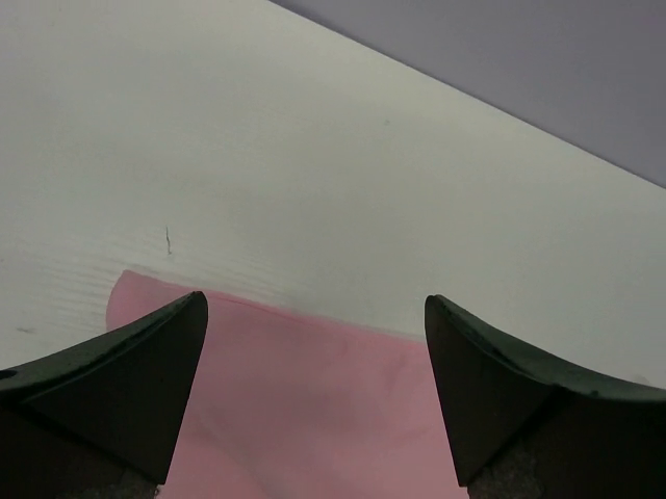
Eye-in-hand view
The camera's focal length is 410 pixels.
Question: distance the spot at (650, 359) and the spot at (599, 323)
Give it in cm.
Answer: 6.4 centimetres

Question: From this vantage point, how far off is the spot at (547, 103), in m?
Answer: 0.315 metres

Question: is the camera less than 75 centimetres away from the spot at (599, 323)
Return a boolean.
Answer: true

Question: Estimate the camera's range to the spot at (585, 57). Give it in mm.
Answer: 261 millimetres

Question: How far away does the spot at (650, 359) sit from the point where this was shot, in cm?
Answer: 35.4 centimetres

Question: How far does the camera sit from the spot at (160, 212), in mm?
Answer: 246 millimetres

